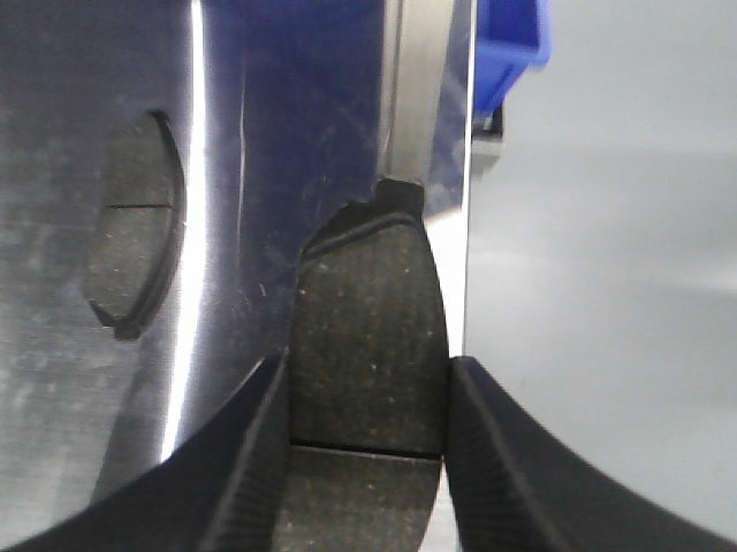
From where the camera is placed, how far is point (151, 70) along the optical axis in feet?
1.03

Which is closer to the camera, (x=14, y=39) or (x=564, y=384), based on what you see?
(x=14, y=39)

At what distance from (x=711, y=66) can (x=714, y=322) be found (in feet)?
1.92

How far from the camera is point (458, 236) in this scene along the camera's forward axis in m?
0.27

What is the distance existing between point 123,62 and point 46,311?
5.56 inches

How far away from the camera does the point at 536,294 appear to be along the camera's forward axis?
1114 millimetres

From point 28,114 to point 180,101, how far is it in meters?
0.08

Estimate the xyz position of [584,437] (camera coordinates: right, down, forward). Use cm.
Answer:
(39.7, 33.2, 105.3)

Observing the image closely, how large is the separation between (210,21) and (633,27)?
125.4 centimetres

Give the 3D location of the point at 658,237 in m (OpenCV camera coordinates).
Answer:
(0.577, -0.040, 1.141)

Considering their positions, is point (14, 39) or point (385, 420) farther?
point (14, 39)

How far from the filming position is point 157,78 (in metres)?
0.31

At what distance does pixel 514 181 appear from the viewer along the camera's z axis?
3.851ft

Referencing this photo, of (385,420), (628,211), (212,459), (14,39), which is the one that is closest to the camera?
(212,459)

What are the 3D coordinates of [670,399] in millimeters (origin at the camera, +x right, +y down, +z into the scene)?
(559, 263, 1060)

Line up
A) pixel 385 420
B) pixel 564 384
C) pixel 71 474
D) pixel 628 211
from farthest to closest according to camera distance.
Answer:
pixel 628 211, pixel 564 384, pixel 71 474, pixel 385 420

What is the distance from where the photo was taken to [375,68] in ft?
1.03

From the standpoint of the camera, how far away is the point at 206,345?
0.860ft

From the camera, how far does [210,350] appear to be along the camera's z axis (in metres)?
0.26

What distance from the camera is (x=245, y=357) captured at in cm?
26.1

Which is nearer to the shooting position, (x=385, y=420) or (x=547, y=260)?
(x=385, y=420)

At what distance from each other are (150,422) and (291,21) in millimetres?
227

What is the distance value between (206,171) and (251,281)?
0.211 feet
